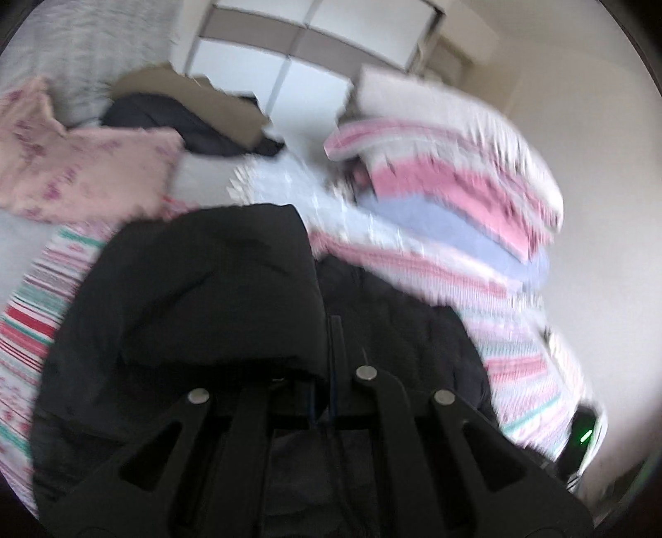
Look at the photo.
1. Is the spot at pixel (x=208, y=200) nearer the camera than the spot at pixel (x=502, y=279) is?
yes
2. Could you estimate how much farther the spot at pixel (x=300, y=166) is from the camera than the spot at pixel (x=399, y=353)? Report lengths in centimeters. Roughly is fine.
48
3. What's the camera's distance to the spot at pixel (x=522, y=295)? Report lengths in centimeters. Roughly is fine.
75
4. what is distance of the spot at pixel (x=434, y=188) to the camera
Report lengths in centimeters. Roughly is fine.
58
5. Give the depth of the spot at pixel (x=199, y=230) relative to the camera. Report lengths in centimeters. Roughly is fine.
12
